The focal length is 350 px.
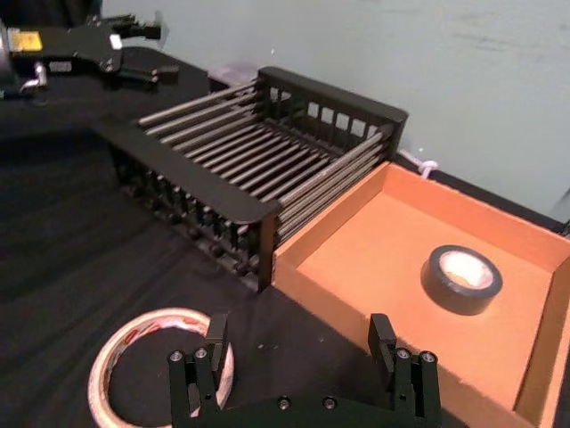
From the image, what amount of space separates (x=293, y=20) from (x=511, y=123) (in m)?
0.343

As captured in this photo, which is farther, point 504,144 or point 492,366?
point 504,144

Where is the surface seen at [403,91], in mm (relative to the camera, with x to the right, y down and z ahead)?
(155, -171, 467)

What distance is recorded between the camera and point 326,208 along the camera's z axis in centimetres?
34.4

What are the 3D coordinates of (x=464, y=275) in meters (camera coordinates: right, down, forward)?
(0.160, 0.050, 0.315)

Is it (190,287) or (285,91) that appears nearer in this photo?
(190,287)

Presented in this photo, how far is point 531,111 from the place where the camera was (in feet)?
1.246

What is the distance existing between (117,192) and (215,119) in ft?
0.481

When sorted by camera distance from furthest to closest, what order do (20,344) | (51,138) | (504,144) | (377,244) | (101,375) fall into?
1. (51,138)
2. (504,144)
3. (377,244)
4. (20,344)
5. (101,375)

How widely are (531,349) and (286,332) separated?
0.625 ft

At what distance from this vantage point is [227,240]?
0.315m

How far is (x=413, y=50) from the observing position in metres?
0.435

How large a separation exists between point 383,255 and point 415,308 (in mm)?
62

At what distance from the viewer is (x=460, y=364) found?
25.7 cm

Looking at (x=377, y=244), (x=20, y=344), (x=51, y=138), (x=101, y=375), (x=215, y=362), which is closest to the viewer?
(x=215, y=362)

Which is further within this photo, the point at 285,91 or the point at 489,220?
the point at 285,91

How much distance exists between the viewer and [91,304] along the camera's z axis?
278 mm

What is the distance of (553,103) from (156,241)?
1.410 feet

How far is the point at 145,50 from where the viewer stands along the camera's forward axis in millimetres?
804

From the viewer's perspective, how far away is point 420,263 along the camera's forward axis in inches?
13.14

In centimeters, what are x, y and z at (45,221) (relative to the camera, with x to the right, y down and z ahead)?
(-24.2, 0.2, 34.8)

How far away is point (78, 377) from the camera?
23.3cm

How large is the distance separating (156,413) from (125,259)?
0.145 metres
